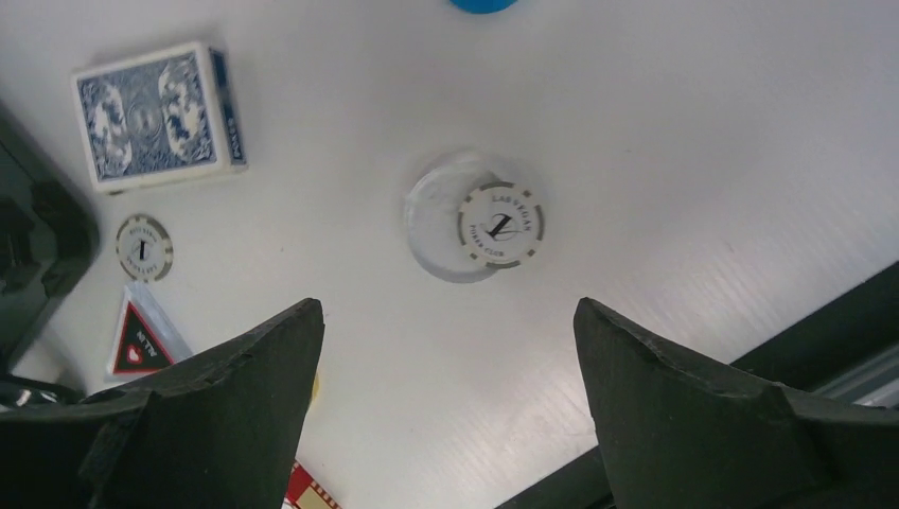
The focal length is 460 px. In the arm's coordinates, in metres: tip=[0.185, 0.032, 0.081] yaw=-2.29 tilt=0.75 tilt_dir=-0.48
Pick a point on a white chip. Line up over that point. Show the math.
White chip: pixel (499, 225)
Spot straight below the gripper: (481, 265)
Gap right in the image ~ 0.008 m
Gap up in the image ~ 0.019 m
Image right, in the arm's axes = (cos(yaw), sin(yaw)) = (cos(-2.29), sin(-2.29)) = (-0.659, -0.752)
Image up, in the arm's axes = (-sin(yaw), cos(yaw)) = (0.752, -0.659)
Move = gap right * image right + gap up * image up = 0.008 * (-0.659, -0.752) + 0.019 * (0.752, -0.659) = (0.009, -0.019) m
New position = tip + move = (0.185, 0.032) + (0.009, -0.019) = (0.194, 0.013) m
Length of the move = sqrt(0.009**2 + (-0.019)**2) = 0.021 m
Lined up to begin with (within 0.02 m)? 0.021 >= 0.02, so no
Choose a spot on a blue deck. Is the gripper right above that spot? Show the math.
Blue deck: pixel (157, 115)
Spot straight below the gripper: (481, 265)
Gap right in the image ~ -0.172 m
Gap up in the image ~ 0.074 m
Image right, in the arm's axes = (cos(yaw), sin(yaw)) = (cos(-2.29), sin(-2.29)) = (-0.659, -0.752)
Image up, in the arm's axes = (-sin(yaw), cos(yaw)) = (0.752, -0.659)
Move = gap right * image right + gap up * image up = -0.172 * (-0.659, -0.752) + 0.074 * (0.752, -0.659) = (0.169, 0.081) m
New position = tip + move = (0.185, 0.032) + (0.169, 0.081) = (0.354, 0.113) m
Length of the move = sqrt(0.169**2 + 0.081**2) = 0.187 m
Lined up (within 0.02 m)? 0.187 >= 0.02, so no
